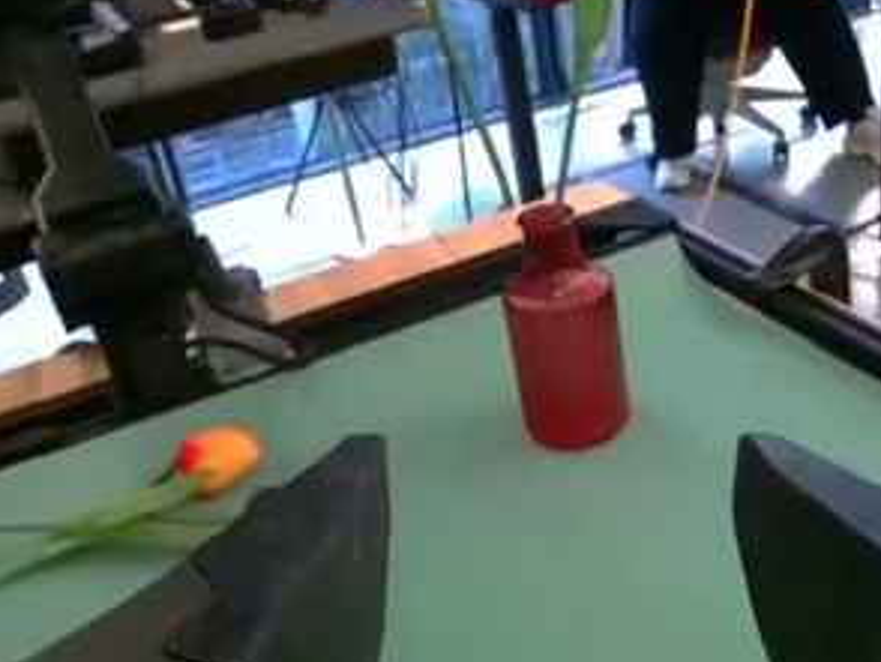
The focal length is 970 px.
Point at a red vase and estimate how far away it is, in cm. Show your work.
Position in the image: (567, 363)
Opposite edges: (546, 200), (579, 450)
Apparent span = √((579 − 546)² + (450 − 200)²) = 252 px
Physical span ≈ 13.4 cm
Depth = focal length × physical span ÷ apparent span = 970 × 13.4 ÷ 252 = 51.6 cm
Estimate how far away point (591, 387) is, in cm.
51.1
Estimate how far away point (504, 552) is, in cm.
46.2
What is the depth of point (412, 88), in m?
3.461
